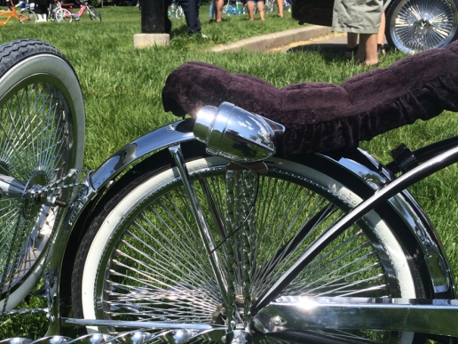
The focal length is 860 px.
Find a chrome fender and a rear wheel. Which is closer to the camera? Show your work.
Chrome fender: at (185, 134), depth: about 114.7 cm
Rear wheel: at (185, 291), depth: about 129.0 cm
Comparison: 114.7 < 129.0
Closer: chrome fender
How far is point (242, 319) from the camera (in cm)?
115.8
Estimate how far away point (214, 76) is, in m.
1.094
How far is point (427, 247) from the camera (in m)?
1.141
